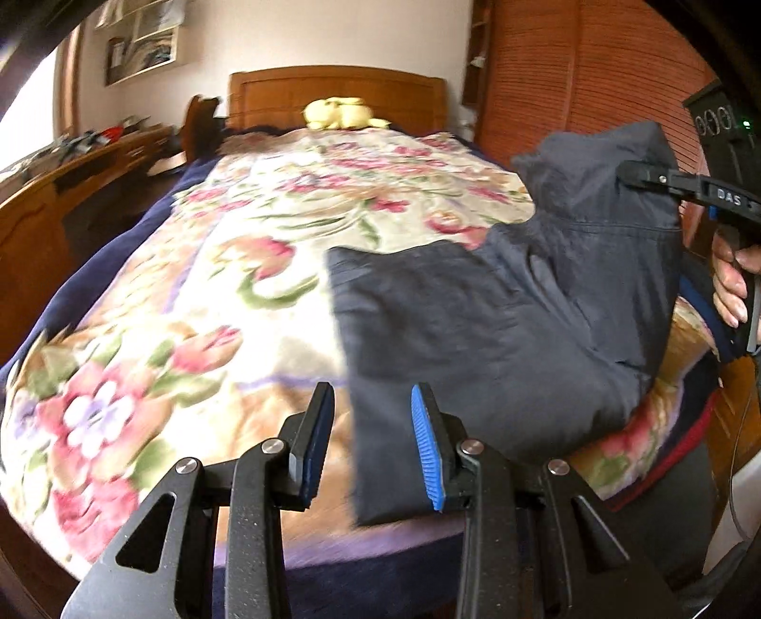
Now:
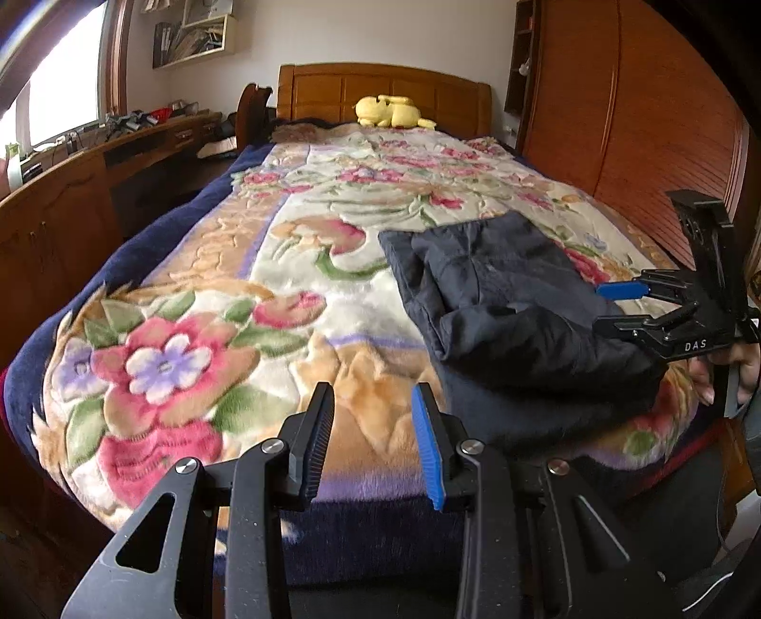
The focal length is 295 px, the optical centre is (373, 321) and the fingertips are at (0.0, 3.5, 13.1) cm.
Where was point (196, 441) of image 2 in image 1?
[119, 498]
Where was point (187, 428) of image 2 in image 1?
[113, 484]
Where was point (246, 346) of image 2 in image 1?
[162, 395]
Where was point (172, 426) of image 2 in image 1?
[101, 481]
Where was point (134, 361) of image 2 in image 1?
[71, 411]
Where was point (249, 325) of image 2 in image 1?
[168, 370]
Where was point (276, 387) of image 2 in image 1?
[186, 442]
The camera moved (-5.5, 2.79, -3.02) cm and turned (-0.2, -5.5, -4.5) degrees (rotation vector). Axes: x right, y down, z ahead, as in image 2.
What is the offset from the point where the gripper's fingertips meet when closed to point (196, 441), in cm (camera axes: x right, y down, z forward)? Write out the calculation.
In image 1: (119, 498)
Lens distortion: too large to triangulate
Depth: about 17.4 cm
Right of the camera: about -13.0 cm
Down from the camera: about 8.8 cm
Offset = (right, down, depth) - fingertips = (-13.0, 8.8, 17.4) - (0.0, 3.5, 13.1) = (-13.0, 5.3, 4.3) cm
If I closed now, would that point be between the fingertips? no
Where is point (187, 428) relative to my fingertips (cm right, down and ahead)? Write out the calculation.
In image 1: (113, 484)
Lens distortion: too large to triangulate
Depth: about 18.2 cm
Right of the camera: about -14.2 cm
Down from the camera: about 8.2 cm
Offset = (right, down, depth) - fingertips = (-14.2, 8.2, 18.2) - (0.0, 3.5, 13.1) = (-14.2, 4.7, 5.1) cm
If I closed now, would that point be between the fingertips? no
